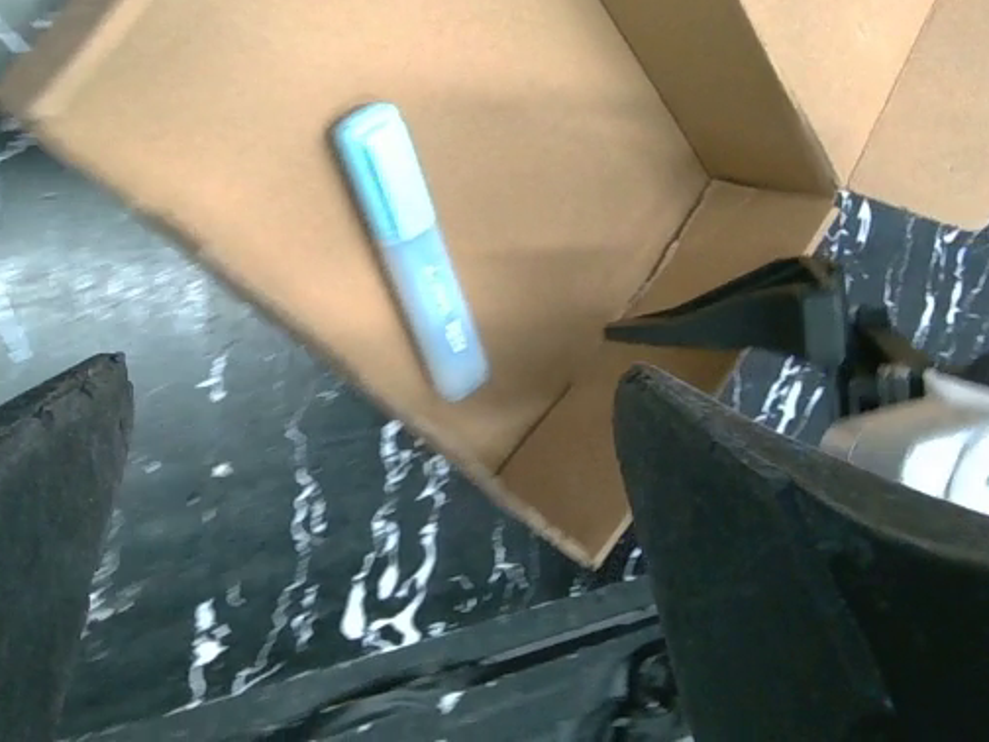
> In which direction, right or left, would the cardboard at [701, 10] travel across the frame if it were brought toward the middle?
left
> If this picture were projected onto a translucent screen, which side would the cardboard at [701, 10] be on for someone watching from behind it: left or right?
left
